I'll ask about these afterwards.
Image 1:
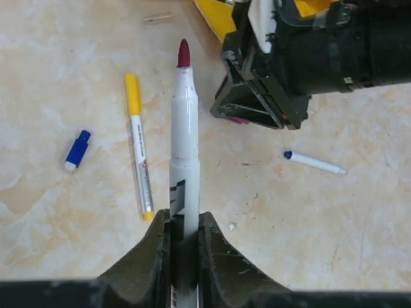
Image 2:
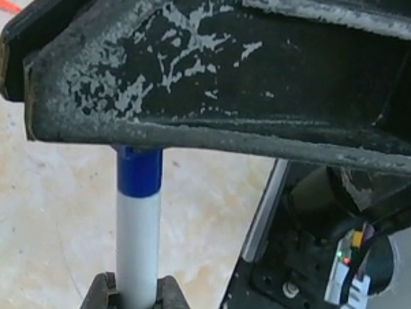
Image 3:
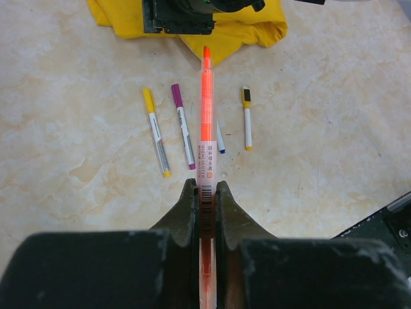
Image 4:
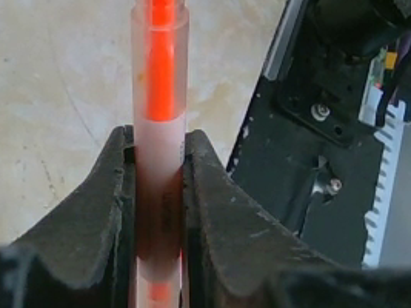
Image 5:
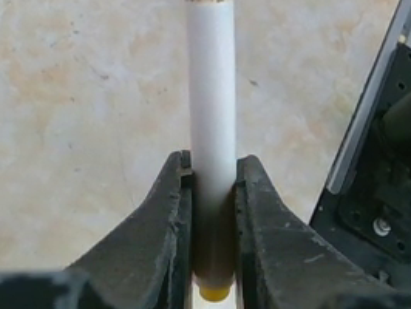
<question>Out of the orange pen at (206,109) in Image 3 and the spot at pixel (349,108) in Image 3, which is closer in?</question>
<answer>The orange pen at (206,109) in Image 3 and the spot at pixel (349,108) in Image 3 differ in depth, and the closer of them is the orange pen at (206,109) in Image 3.</answer>
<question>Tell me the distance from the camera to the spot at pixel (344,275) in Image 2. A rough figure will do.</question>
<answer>Looking through the camera, the spot at pixel (344,275) in Image 2 is about 496 mm away.</answer>
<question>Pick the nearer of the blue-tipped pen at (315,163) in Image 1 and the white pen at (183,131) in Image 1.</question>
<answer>Out of the blue-tipped pen at (315,163) in Image 1 and the white pen at (183,131) in Image 1, closest to the camera is the white pen.</answer>
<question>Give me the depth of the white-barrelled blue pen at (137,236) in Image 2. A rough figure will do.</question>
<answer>The white-barrelled blue pen at (137,236) in Image 2 is at a depth of 109 mm.</answer>
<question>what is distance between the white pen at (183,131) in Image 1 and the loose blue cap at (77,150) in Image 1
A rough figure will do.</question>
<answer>Straight-line distance, the white pen at (183,131) in Image 1 to the loose blue cap at (77,150) in Image 1: 226 mm.</answer>
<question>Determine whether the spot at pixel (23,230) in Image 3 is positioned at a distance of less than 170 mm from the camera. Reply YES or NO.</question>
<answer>NO</answer>
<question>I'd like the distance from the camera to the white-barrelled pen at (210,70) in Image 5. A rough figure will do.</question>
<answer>The white-barrelled pen at (210,70) in Image 5 lies at roughly 109 mm from the camera.</answer>
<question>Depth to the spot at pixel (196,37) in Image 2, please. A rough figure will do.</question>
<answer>The distance from the camera to the spot at pixel (196,37) in Image 2 is 84 mm.</answer>
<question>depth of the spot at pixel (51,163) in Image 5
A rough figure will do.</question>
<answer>The distance from the camera to the spot at pixel (51,163) in Image 5 is 384 mm.</answer>
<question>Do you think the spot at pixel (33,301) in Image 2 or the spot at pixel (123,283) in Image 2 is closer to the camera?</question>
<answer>From the camera's viewpoint, the closer of the spot at pixel (33,301) in Image 2 and the spot at pixel (123,283) in Image 2 is the spot at pixel (123,283) in Image 2.</answer>
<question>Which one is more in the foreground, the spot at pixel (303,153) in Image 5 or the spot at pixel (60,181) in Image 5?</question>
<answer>Of the spot at pixel (303,153) in Image 5 and the spot at pixel (60,181) in Image 5, the one in front from the camera's view is the spot at pixel (60,181) in Image 5.</answer>
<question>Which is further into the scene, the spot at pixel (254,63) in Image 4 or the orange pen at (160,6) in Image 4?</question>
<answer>For the spot at pixel (254,63) in Image 4 versus the orange pen at (160,6) in Image 4, the deeper object is the spot at pixel (254,63) in Image 4.</answer>
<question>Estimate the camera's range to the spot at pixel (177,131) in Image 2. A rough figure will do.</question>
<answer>The z-distance from the camera to the spot at pixel (177,131) in Image 2 is 88 mm.</answer>
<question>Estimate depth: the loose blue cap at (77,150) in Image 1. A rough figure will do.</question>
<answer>In camera coordinates, the loose blue cap at (77,150) in Image 1 has a depth of 301 mm.</answer>
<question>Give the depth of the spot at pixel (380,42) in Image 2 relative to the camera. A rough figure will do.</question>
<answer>Looking through the camera, the spot at pixel (380,42) in Image 2 is about 103 mm away.</answer>
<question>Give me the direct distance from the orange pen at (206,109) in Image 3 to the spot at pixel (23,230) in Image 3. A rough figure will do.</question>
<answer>The Euclidean distance from the orange pen at (206,109) in Image 3 to the spot at pixel (23,230) in Image 3 measures 324 mm.</answer>
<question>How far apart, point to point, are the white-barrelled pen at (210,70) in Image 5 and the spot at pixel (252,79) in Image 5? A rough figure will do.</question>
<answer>The distance of the white-barrelled pen at (210,70) in Image 5 from the spot at pixel (252,79) in Image 5 is about 368 mm.</answer>
